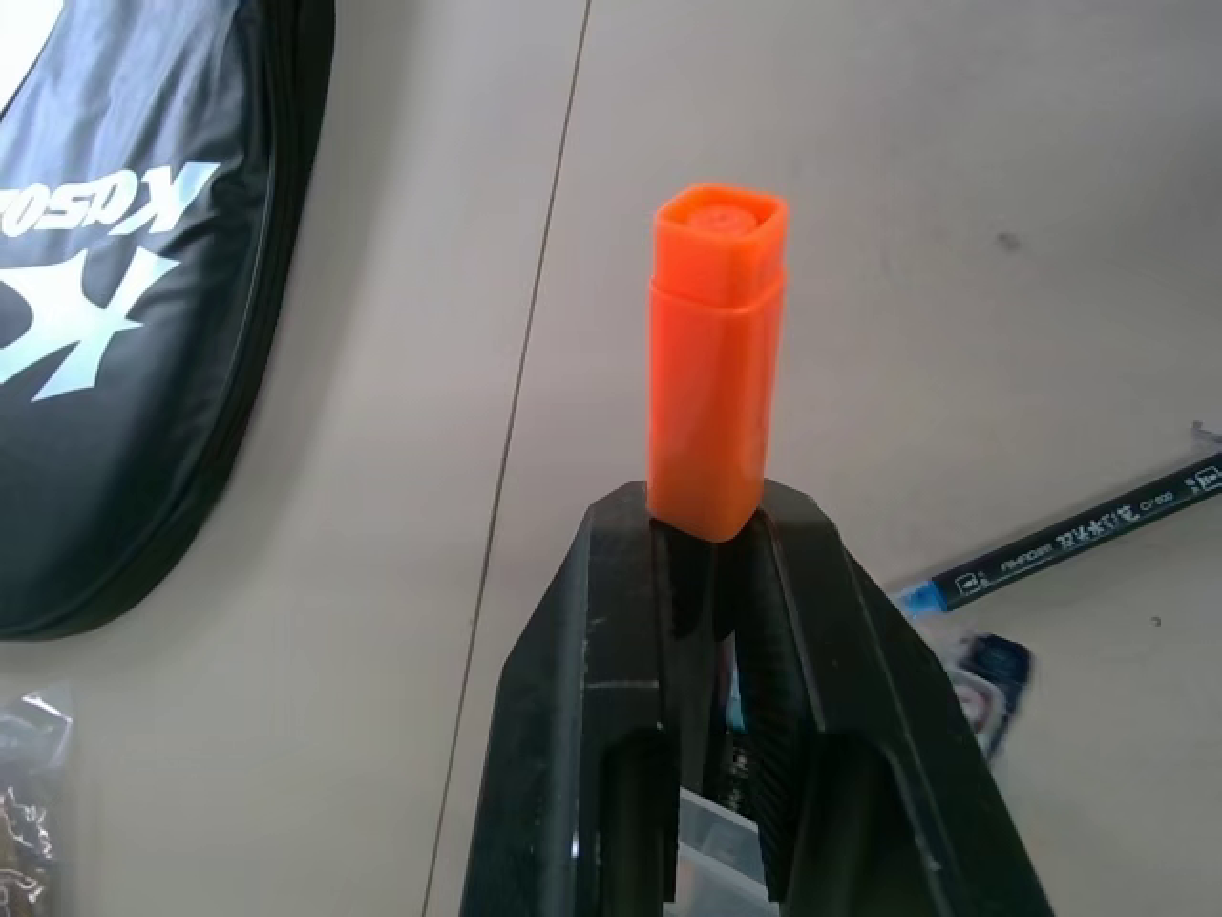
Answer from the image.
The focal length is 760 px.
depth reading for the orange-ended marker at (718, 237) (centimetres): 6.4
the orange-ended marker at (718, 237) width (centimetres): 1.1
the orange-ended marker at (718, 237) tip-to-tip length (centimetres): 3.5
